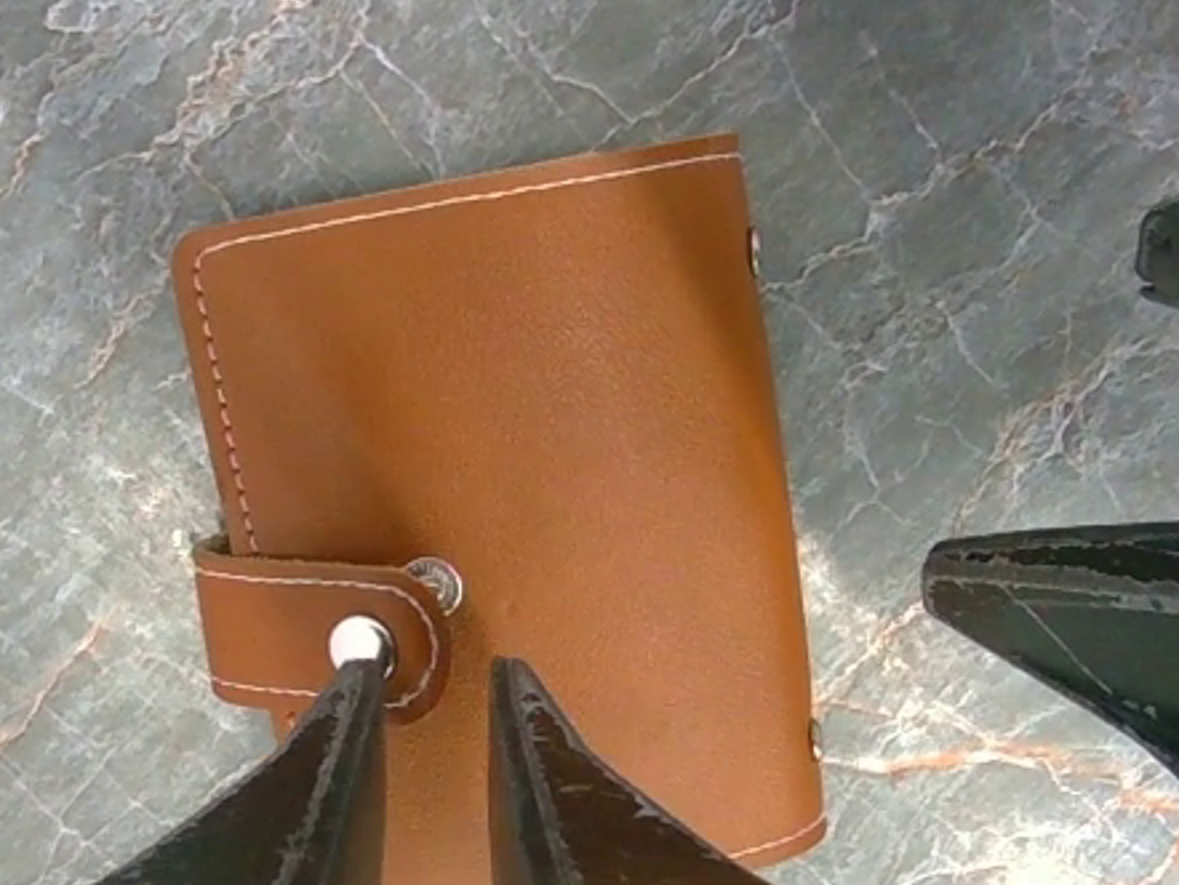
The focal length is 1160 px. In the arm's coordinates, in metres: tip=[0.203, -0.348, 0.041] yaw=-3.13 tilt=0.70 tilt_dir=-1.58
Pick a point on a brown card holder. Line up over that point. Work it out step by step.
Brown card holder: at (481, 342)
Spot straight below the gripper: (432, 676)
Error right in the image ≈ 0.007 m
Error up in the image ≈ 0.044 m
Image right, in the arm's axes = (cos(yaw), sin(yaw)) = (cos(-3.13), sin(-3.13)) = (-1.000, -0.012)
Image up, in the arm's axes = (-sin(yaw), cos(yaw)) = (0.012, -1.000)
Move = error right · image right + error up · image up = 0.007 · (-1.000, -0.012) + 0.044 · (0.012, -1.000) = (-0.006, -0.044) m
Target = tip + move = (0.203, -0.348) + (-0.006, -0.044) = (0.197, -0.392) m
Length of the move = √((-0.006)² + (-0.044)²) = 0.044 m
Lined up before moving (within 0.02 m)? 0.044 ≥ 0.02, so no
